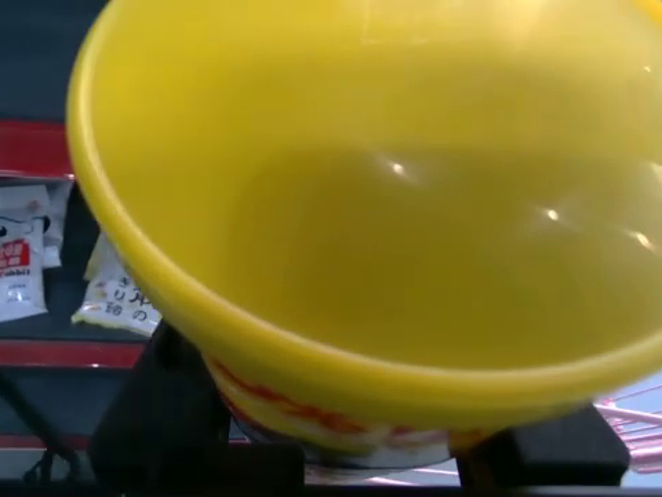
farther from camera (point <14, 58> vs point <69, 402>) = Point <69, 402>
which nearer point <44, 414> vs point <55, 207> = Point <55, 207>
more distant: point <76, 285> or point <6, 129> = Point <76, 285>
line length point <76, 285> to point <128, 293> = 9.4 centimetres
